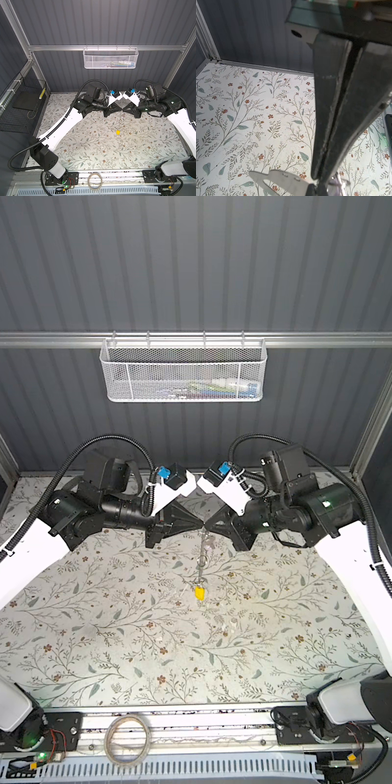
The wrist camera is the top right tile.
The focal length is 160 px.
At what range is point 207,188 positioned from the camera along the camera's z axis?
41.8 cm

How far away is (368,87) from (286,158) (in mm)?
421

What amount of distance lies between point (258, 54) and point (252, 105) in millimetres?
263

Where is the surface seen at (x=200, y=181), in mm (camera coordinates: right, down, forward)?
(-227, 193, 429)

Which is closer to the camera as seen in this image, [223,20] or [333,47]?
[333,47]

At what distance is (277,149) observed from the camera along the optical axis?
1.548ft

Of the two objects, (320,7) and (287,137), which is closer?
(320,7)

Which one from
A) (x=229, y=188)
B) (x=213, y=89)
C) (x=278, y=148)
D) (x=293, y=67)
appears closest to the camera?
(x=229, y=188)

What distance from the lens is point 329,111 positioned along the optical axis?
84 millimetres

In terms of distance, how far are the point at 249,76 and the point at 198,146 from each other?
292 mm

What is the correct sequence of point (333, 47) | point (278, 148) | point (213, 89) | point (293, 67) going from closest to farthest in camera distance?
1. point (333, 47)
2. point (278, 148)
3. point (213, 89)
4. point (293, 67)

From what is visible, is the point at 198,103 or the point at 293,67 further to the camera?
the point at 293,67

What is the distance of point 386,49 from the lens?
0.06 metres

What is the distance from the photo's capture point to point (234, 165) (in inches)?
17.73

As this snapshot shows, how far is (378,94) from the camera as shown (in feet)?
0.23

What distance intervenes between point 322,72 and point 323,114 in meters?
0.02

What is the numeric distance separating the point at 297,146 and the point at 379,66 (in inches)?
17.13

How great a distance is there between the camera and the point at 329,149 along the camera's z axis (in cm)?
8.8

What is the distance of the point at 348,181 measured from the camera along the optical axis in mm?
399

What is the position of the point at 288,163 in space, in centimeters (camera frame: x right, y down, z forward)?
(-1.1, 16.8, 44.6)

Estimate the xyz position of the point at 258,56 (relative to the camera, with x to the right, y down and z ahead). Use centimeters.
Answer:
(-15.3, -17.3, 74.9)

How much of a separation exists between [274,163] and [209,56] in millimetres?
567

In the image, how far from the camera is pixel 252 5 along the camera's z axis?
0.60m
